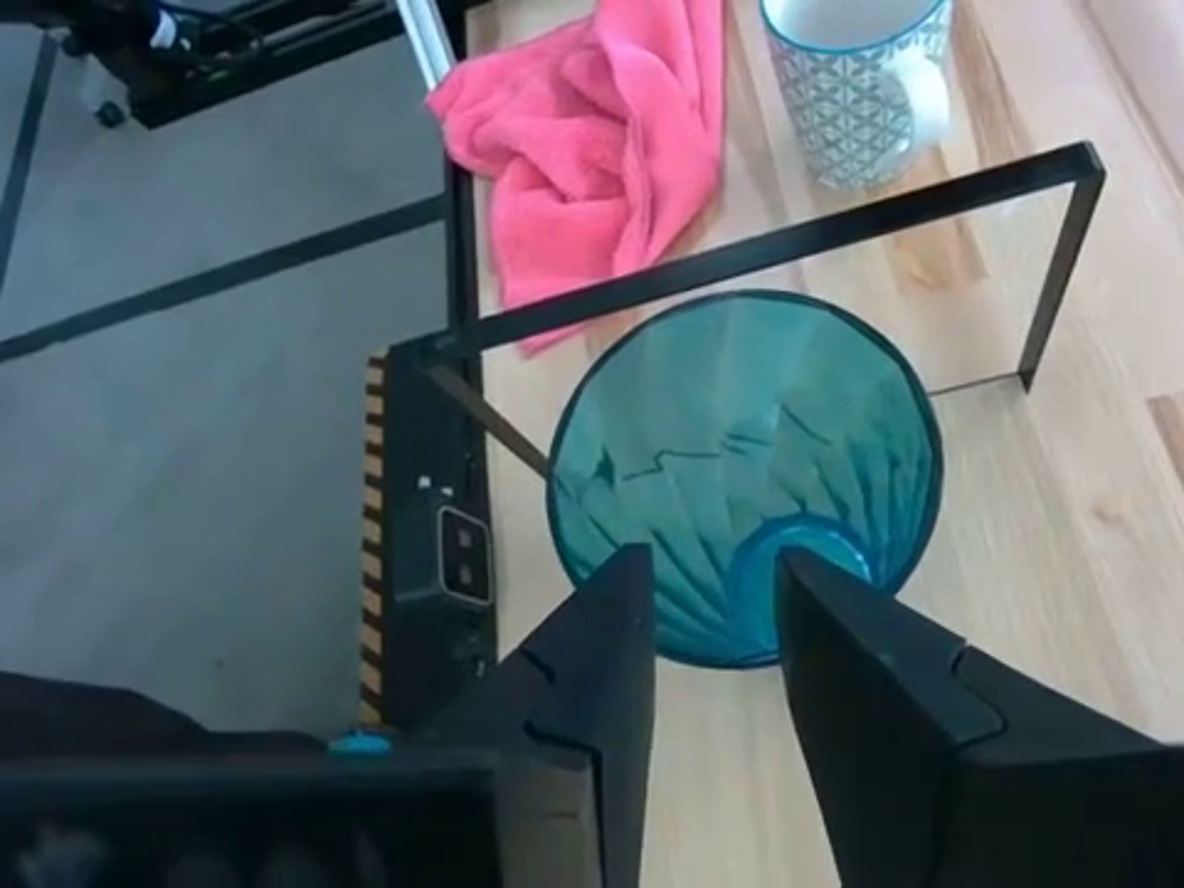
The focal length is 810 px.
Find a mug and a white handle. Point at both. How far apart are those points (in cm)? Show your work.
Mug: at (854, 48), depth: about 33.6 cm
White handle: at (911, 65), depth: about 34.2 cm
Offset in the image plane: about 2.6 cm
Depth offset = 34.2 - 33.6 = 0.6 cm
Straight-line distance = sqrt(offset in the image plane^2 + depth offset^2) = sqrt(2.6^2 + 0.6^2) = 2.7 cm
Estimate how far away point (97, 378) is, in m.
1.717
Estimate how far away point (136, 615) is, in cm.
145.7
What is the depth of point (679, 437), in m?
0.192
